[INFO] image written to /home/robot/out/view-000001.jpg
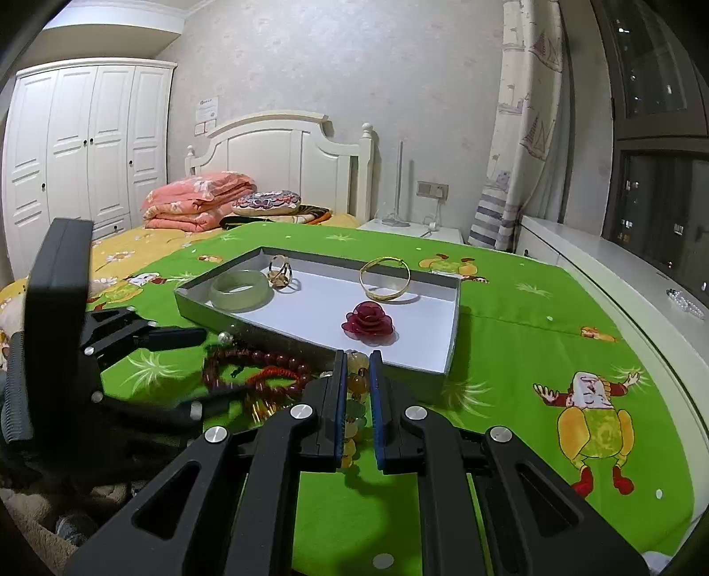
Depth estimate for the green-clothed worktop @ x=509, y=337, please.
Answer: 25.8 cm
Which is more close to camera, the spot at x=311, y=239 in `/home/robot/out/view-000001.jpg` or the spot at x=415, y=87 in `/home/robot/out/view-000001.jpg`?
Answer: the spot at x=311, y=239 in `/home/robot/out/view-000001.jpg`
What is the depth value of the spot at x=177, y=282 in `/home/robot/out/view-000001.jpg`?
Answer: 35.1 cm
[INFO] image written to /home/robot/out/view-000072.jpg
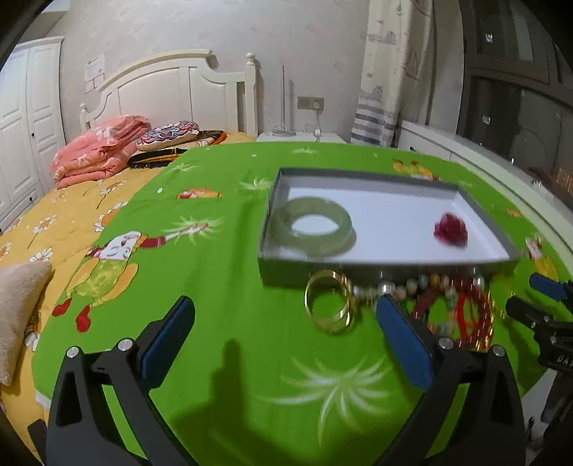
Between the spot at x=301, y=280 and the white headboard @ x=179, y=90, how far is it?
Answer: 156.4 cm
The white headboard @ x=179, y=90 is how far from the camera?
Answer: 111.9 cm
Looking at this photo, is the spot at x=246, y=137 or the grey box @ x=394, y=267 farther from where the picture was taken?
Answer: the spot at x=246, y=137
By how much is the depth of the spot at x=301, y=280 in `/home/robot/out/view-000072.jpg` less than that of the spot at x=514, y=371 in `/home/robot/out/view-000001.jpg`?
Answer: 4.7 cm
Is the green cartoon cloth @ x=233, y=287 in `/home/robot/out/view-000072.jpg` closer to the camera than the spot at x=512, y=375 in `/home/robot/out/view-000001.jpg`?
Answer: yes
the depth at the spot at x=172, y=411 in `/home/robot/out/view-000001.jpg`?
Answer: 11.6 cm
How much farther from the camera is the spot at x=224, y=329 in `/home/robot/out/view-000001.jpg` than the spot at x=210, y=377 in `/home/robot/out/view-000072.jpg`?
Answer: 13.0 cm
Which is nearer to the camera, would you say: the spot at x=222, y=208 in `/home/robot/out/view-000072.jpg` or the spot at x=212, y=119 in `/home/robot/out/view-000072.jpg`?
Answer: the spot at x=222, y=208 in `/home/robot/out/view-000072.jpg`
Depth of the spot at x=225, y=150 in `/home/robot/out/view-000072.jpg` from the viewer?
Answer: 47.1 cm
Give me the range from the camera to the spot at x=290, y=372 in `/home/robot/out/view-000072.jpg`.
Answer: 11.7 cm
